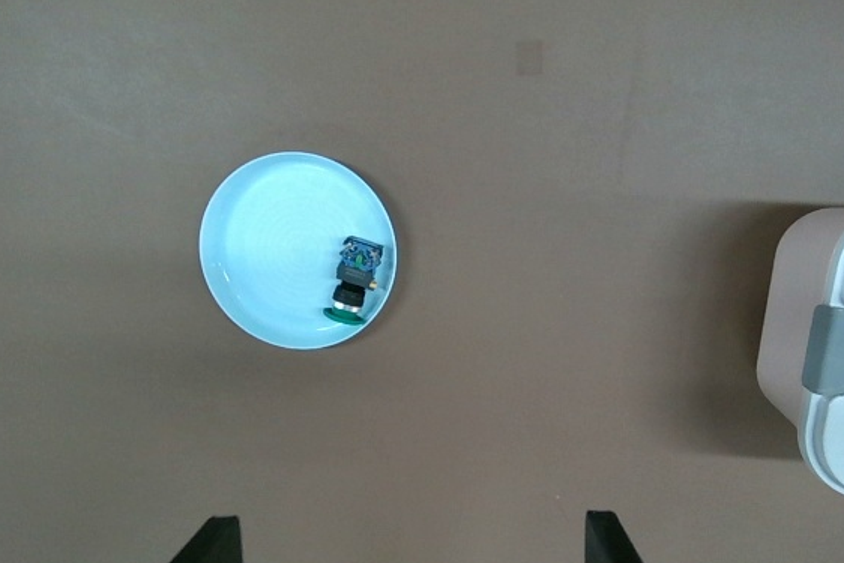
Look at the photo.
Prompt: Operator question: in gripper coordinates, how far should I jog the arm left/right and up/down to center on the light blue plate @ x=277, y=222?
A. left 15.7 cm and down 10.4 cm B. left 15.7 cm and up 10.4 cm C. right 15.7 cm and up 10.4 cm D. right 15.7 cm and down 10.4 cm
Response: B. left 15.7 cm and up 10.4 cm

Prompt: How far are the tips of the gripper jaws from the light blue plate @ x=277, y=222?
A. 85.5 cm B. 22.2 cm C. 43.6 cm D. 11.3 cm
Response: C. 43.6 cm

